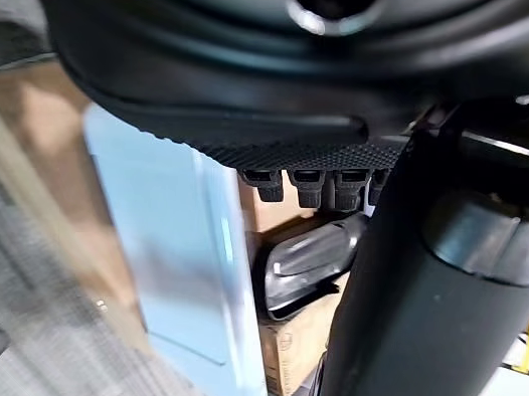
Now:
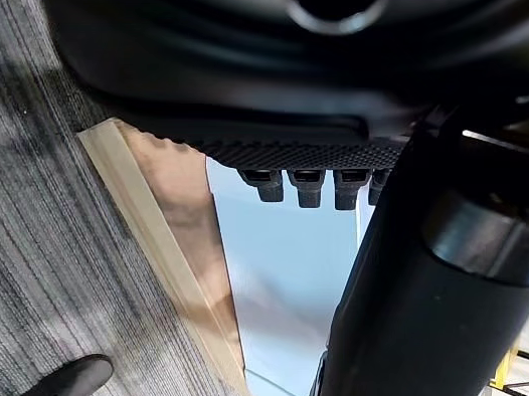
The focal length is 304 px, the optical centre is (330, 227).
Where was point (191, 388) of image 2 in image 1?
[103, 358]
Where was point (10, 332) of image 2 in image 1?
out of view
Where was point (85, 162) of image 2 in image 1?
out of view
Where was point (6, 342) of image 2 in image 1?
out of view
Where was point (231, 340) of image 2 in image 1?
[136, 305]
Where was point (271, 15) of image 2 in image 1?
on the gripper
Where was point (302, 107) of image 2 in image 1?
on the gripper
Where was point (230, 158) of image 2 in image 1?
on the gripper
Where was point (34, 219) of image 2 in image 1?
out of view
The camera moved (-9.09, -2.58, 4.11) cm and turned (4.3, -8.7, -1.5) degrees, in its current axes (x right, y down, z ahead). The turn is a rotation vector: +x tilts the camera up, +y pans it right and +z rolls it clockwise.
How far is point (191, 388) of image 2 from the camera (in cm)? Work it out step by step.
Match in image 1: (103, 358)
Lens distortion: small
Corrected for the turn = (103, 358) rotated by (-4.3, 8.7, 1.5) degrees = (159, 367)
Disparity in x = 159 - 191 = -32 px
Pixels from centre = 159 - 330 = -171 px
Depth = (focal length * move right - pixels from centre * move ahead) / disparity = (304 * (-9.09) - (-171) * 4.11) / (-32) = (-2763.36 - (-702.81)) / (-32) = -2060.55 / (-32) = 64.4 cm
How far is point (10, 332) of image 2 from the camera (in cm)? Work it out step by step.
Match in image 1: out of view, so can't triangulate
Estimated depth: about 43.6 cm
